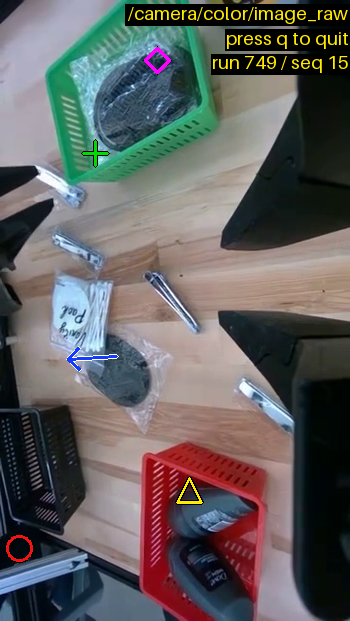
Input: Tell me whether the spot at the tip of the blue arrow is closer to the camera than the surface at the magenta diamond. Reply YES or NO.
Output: NO.
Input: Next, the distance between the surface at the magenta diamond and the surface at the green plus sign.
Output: ~9.6 centimetres.
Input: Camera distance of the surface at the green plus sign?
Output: ~30.5 centimetres.
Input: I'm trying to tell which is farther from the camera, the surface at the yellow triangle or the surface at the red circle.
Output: The surface at the red circle.
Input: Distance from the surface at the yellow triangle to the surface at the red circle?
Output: ~35.1 centimetres.
